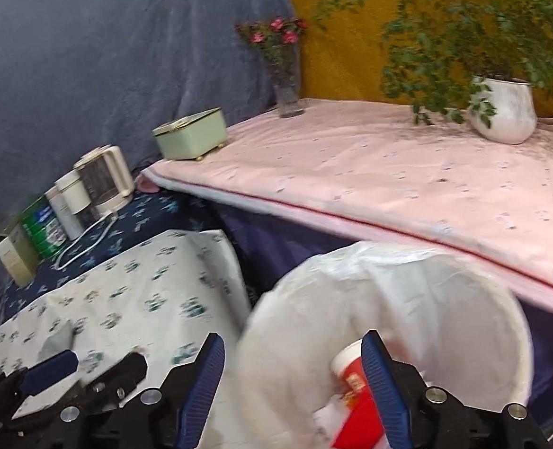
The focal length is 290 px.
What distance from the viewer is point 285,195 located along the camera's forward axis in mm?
430

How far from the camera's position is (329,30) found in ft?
2.853

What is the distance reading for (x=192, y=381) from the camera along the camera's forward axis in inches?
3.14

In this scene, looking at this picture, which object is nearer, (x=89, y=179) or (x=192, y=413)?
(x=192, y=413)

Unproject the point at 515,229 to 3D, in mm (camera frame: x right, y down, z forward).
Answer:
(251, -5, 235)

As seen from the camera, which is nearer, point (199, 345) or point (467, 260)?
point (467, 260)

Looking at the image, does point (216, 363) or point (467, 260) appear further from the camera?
point (467, 260)

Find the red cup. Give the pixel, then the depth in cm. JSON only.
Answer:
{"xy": [355, 377], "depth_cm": 31.1}

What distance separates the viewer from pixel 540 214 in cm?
25.0

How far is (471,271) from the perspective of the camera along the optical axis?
9.29 inches

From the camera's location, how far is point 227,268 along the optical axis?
591 millimetres

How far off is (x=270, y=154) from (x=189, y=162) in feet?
0.773

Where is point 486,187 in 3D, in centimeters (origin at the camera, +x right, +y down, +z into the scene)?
(28.4, -6.2, 32.7)

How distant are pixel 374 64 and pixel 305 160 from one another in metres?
0.593

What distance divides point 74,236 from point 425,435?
1038 mm

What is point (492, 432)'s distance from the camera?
1.95 inches

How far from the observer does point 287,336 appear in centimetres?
28.6

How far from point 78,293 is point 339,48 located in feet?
3.476
